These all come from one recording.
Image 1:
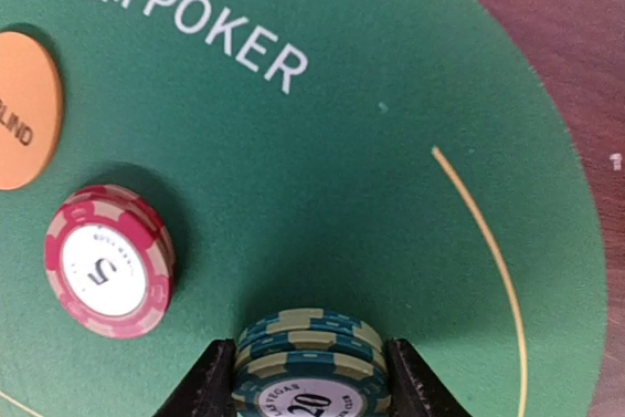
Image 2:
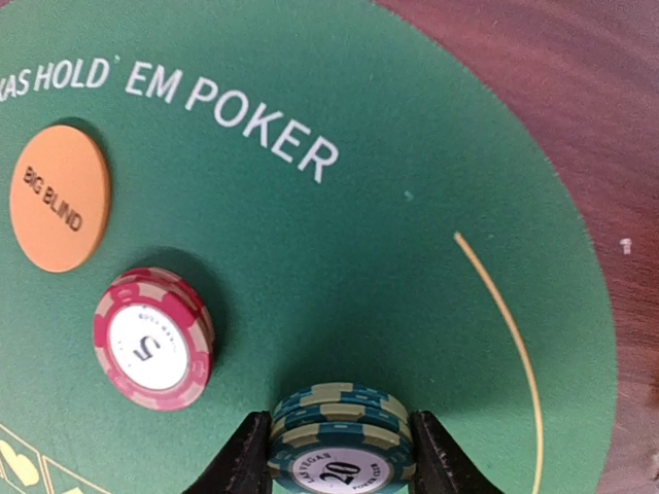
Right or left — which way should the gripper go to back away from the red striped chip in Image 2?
right
